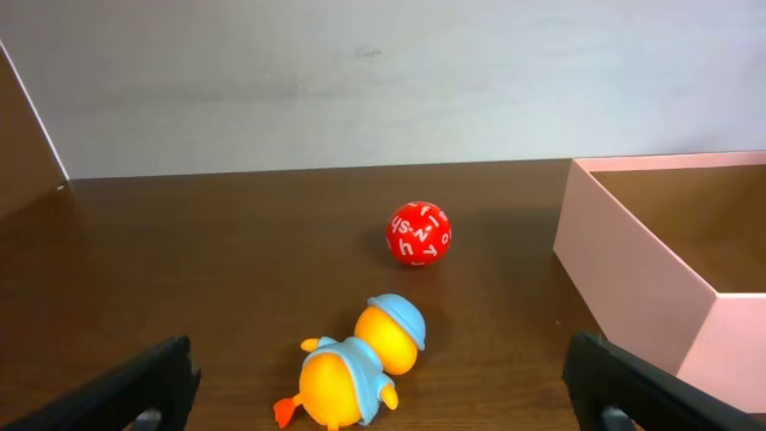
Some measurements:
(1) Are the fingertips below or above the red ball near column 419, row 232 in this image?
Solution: below
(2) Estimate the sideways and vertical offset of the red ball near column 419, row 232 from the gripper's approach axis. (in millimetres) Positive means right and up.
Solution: (34, -105)
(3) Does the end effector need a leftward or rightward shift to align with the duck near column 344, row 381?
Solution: left
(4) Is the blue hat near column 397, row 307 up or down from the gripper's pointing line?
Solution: down
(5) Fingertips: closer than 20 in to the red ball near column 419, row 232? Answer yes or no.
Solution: yes
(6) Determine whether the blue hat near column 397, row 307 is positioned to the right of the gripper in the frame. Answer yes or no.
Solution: yes
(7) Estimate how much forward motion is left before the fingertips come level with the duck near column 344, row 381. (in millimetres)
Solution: 99
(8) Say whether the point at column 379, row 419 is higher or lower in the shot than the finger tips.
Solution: lower
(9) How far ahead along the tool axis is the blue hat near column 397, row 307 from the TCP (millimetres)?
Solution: 158
